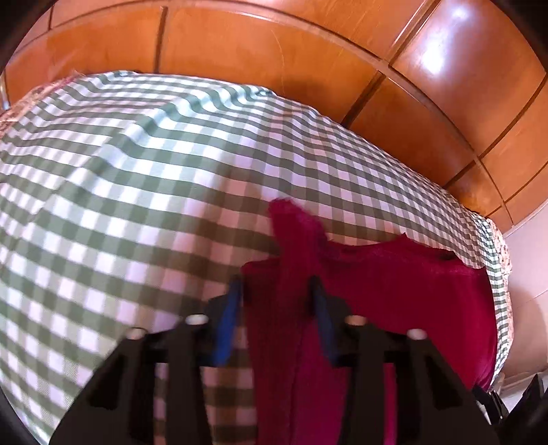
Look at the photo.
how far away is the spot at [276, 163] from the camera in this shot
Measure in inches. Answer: 7.9 inches
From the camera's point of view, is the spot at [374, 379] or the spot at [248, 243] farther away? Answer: the spot at [248, 243]
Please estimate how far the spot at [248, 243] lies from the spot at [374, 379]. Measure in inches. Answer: 5.0 inches
